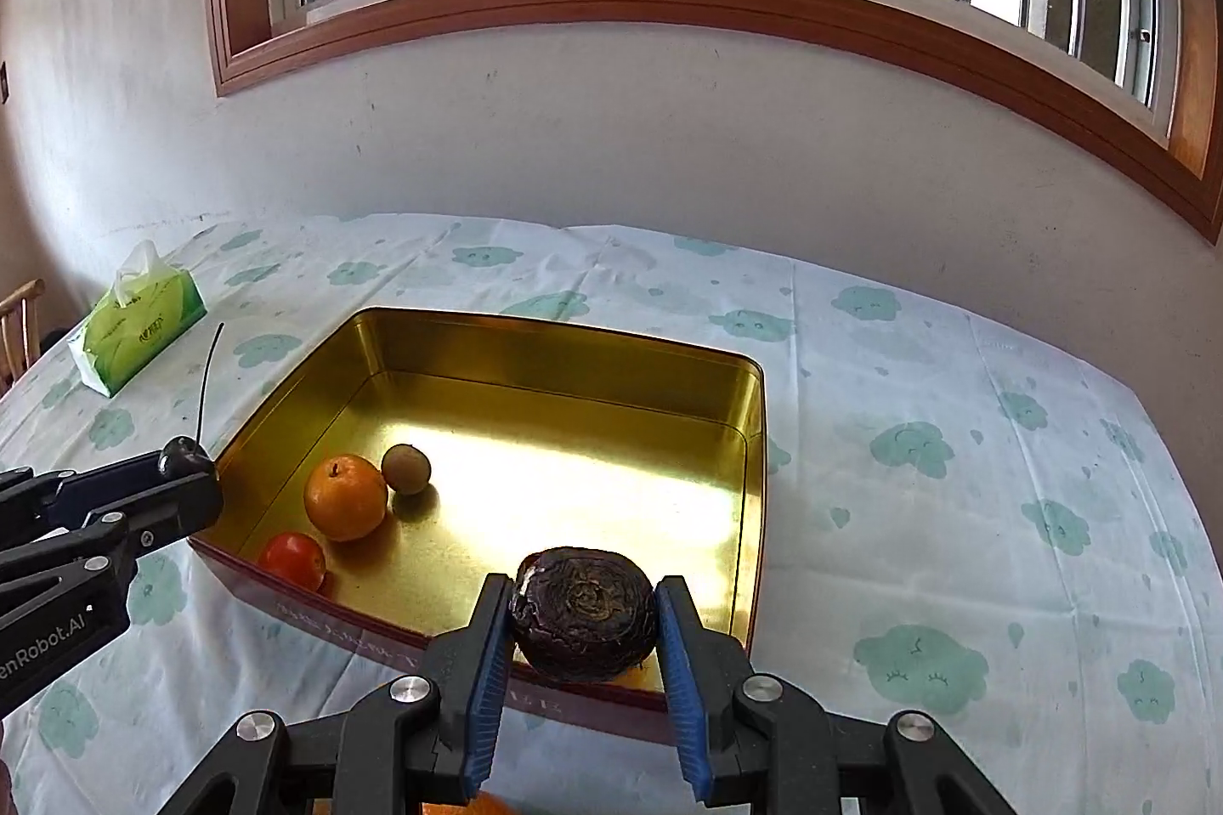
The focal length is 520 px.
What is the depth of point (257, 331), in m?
0.376
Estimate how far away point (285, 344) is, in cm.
35.8
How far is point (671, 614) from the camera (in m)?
0.102
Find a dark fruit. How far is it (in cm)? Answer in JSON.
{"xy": [584, 609], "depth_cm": 10.7}
